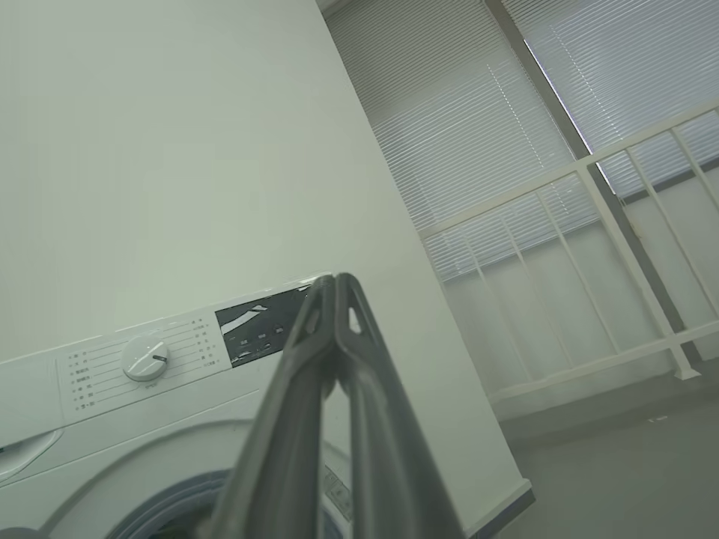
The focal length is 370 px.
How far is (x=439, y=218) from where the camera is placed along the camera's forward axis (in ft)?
6.090

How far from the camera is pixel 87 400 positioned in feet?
1.387

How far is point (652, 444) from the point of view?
126.8cm

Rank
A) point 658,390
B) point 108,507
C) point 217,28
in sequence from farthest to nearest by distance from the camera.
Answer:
point 658,390, point 217,28, point 108,507

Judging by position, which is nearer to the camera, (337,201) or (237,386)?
(237,386)

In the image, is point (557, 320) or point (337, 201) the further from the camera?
point (557, 320)

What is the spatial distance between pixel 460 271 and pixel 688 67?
127.4cm

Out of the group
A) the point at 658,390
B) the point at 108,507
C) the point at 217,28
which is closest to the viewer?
the point at 108,507

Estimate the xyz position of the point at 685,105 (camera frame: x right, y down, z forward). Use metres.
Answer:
(1.351, -0.681, 1.466)

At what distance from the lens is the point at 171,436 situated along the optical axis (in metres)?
0.447

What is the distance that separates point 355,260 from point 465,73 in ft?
3.747

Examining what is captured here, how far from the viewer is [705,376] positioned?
1527 mm

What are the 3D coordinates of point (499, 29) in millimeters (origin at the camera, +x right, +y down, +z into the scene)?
(644, -1105, 1647)

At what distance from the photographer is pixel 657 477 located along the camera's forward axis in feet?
3.582

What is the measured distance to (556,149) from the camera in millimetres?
1629

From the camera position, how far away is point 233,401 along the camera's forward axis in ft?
1.552

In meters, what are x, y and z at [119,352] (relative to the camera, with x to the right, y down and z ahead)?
(-0.304, 0.106, 0.456)

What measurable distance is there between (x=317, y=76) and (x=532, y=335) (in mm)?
1553

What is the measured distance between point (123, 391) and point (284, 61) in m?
1.304

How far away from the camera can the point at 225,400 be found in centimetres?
47.1

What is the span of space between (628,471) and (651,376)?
73.5cm

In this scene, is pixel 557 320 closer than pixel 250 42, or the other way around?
pixel 250 42

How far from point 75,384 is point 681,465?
1.553m
